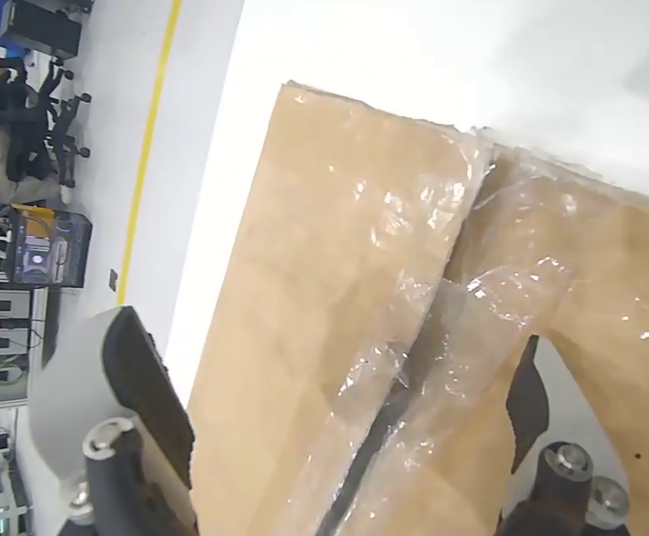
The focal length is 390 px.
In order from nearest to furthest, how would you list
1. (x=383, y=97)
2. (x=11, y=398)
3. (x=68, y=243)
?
(x=383, y=97) → (x=68, y=243) → (x=11, y=398)

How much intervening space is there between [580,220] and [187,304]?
53.8cm

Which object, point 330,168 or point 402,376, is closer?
point 402,376

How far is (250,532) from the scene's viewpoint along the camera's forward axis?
0.635ft

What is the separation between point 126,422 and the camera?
3.22 inches

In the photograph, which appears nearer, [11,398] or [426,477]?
[426,477]

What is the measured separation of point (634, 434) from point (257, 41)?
1.743 ft

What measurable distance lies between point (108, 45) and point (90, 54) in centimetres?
36.9

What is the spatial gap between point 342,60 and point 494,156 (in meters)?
0.323

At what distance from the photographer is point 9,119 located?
8.313 ft

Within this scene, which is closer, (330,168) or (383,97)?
(330,168)

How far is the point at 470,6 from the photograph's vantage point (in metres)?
0.314

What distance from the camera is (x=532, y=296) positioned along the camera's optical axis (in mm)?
112

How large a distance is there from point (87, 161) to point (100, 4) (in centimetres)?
106.8

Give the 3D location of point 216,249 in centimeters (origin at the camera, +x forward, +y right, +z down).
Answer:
(52.6, -14.2, -2.4)

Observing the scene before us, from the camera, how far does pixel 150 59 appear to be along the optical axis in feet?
7.177

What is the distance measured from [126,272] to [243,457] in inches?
90.98

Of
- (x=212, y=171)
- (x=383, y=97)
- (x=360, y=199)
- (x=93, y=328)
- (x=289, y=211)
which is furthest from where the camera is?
(x=212, y=171)

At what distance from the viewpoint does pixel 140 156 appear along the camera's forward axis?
86.23 inches

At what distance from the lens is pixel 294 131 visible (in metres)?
0.188

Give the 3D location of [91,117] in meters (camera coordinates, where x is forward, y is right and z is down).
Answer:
(2.774, -1.572, -1.009)

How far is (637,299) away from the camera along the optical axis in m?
0.095

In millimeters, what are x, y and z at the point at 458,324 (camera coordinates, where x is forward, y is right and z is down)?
(127, 44, 19)
